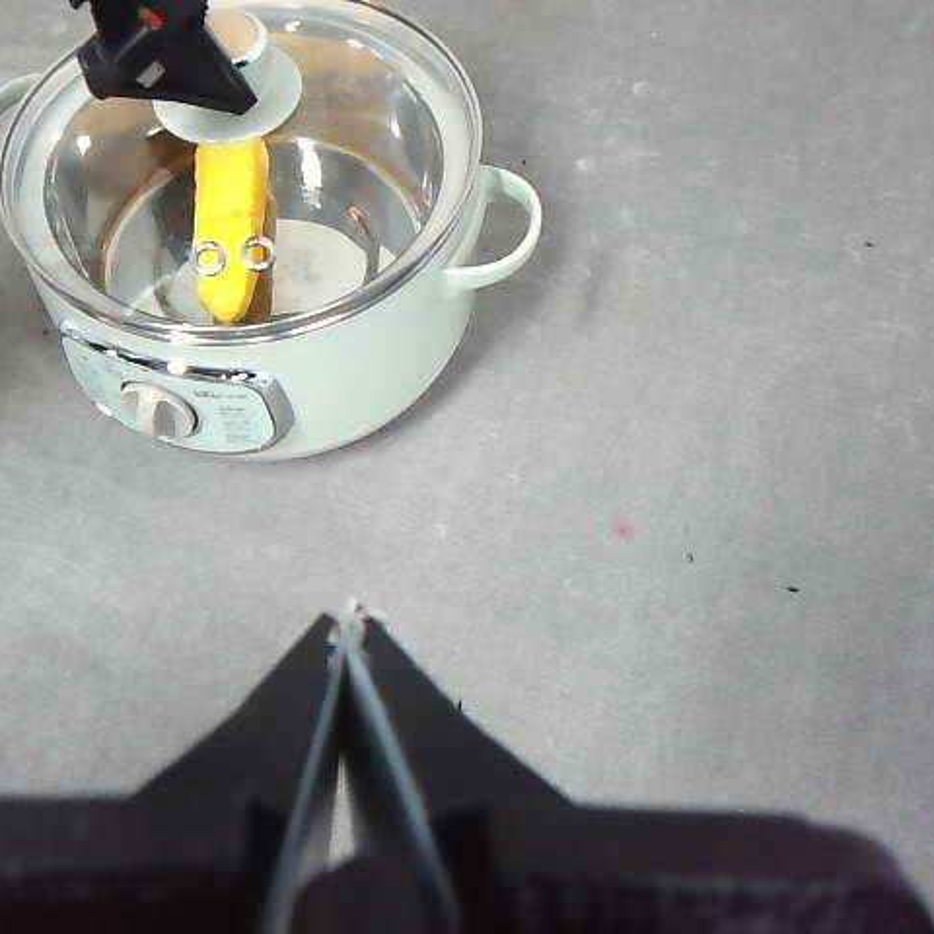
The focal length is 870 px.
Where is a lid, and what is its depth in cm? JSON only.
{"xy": [374, 154], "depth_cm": 49.0}
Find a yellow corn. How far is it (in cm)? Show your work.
Pixel: (232, 170)
Endpoints: (195, 230), (263, 230)
Apparent span = 263 - 195 = 68 px
Real span ≈ 3.6 cm
Distance from the camera = focal length × real span / apparent span = 870 × 3.6 / 68 = 46.1 cm
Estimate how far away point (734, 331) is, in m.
0.529
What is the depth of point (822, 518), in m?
0.475
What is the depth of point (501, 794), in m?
0.081
